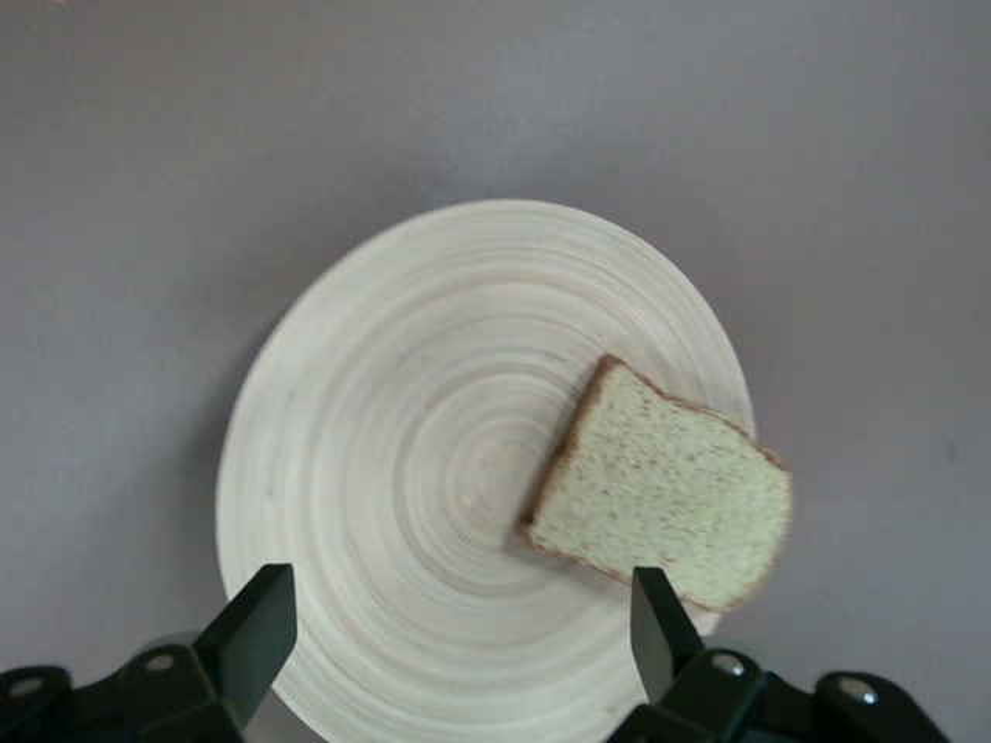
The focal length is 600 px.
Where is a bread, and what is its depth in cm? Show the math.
Position in the image: (655, 480)
Opposite edges: (562, 446), (776, 555)
Span in pixels = √((776 - 562)² + (555 - 446)²) = 240 px
Actual span ≈ 14.2 cm
Distance = focal length · actual span / span in pixels = 600 · 14.2 / 240 = 35.5 cm
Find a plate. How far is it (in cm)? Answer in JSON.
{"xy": [404, 409], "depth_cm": 31.2}
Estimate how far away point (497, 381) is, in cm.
33.2
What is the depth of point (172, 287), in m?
0.282
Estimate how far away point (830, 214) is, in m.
0.450
